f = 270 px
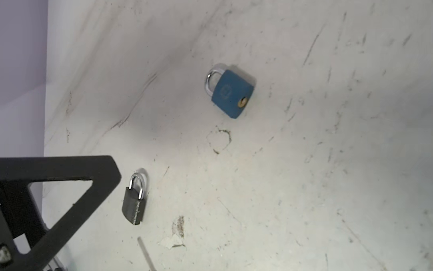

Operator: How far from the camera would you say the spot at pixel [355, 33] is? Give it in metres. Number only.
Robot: 0.159
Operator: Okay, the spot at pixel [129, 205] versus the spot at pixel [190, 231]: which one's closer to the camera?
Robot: spot at pixel [190, 231]
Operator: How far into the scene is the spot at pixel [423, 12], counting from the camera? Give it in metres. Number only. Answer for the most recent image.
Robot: 0.142
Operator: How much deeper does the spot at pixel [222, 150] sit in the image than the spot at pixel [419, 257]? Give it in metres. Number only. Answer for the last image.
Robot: 0.079
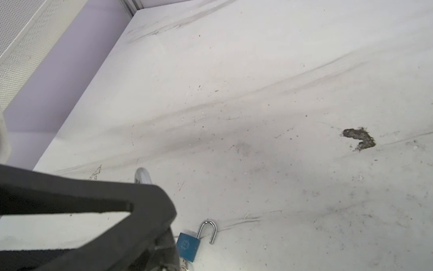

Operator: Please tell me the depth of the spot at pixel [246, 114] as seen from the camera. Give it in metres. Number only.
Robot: 0.380
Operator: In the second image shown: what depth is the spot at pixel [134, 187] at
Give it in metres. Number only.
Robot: 0.095
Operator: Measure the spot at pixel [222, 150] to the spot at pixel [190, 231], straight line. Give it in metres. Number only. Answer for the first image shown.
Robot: 0.075
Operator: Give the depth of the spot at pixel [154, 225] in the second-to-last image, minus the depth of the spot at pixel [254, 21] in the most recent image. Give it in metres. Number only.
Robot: -0.219
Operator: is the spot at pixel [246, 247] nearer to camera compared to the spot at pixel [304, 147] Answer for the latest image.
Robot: Yes.
